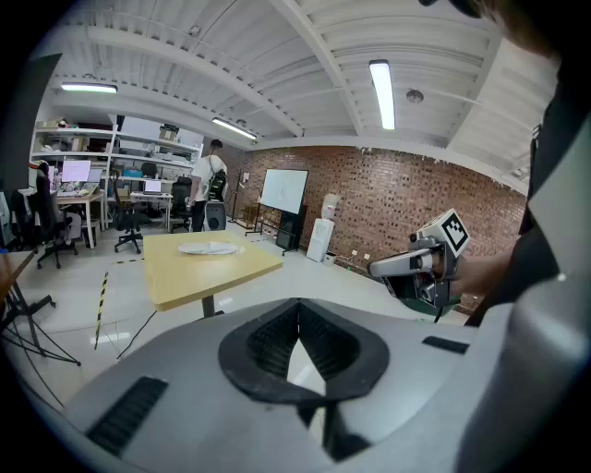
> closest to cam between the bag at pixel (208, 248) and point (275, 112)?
bag at pixel (208, 248)
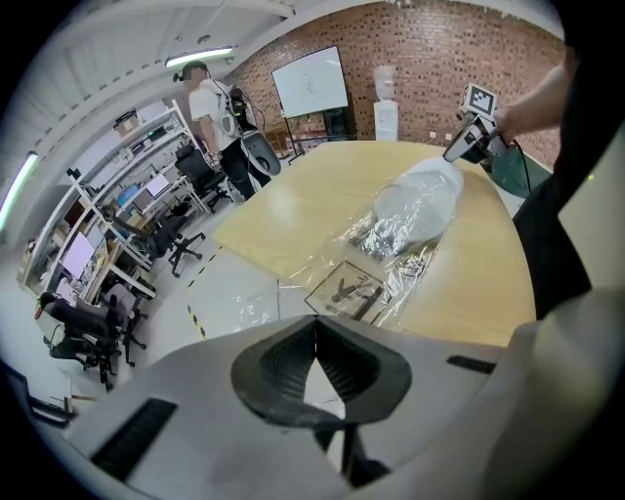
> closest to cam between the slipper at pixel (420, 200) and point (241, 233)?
slipper at pixel (420, 200)
